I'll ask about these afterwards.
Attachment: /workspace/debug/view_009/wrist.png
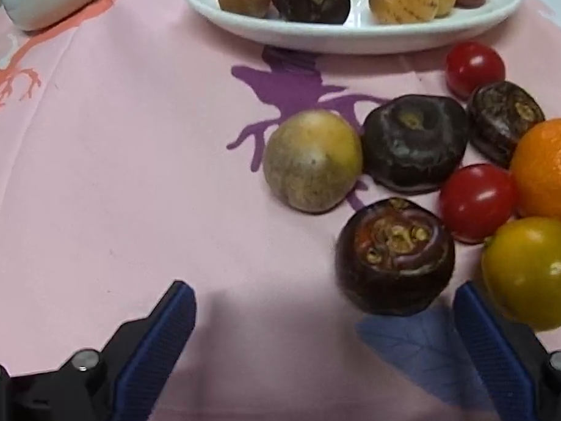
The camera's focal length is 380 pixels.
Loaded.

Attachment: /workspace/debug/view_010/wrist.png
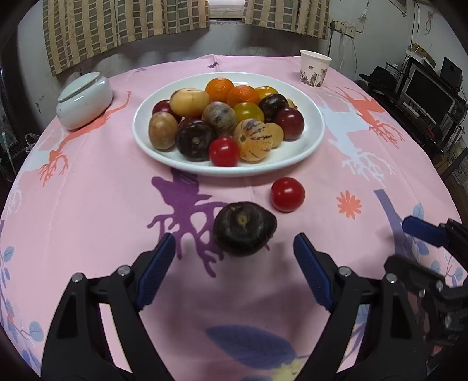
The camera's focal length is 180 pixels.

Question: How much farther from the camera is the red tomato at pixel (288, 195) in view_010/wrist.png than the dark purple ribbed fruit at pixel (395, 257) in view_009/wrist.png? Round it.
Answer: 3 cm

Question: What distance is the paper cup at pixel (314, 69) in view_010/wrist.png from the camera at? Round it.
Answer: ~29 cm

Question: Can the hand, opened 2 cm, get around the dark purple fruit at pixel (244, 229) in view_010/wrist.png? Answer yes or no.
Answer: No

